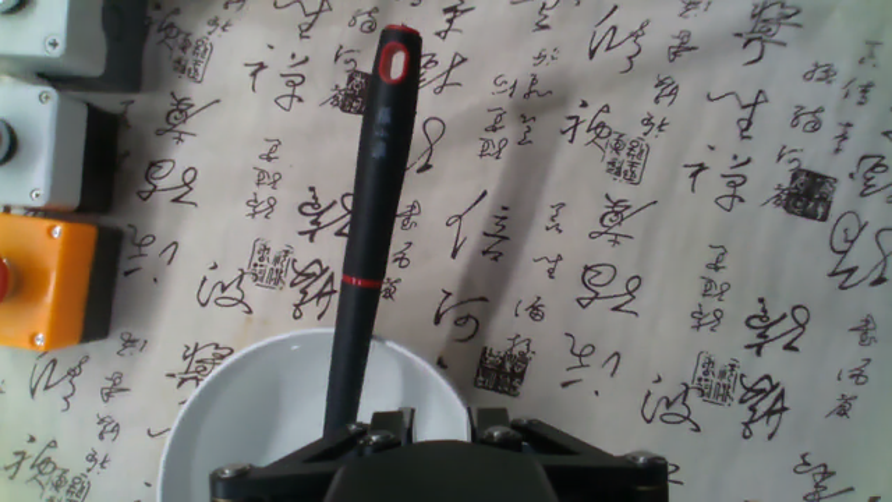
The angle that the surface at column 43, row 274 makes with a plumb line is 82°.
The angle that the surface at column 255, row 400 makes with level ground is 46°.
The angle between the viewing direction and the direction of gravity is 3°.
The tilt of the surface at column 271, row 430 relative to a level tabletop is 26°.
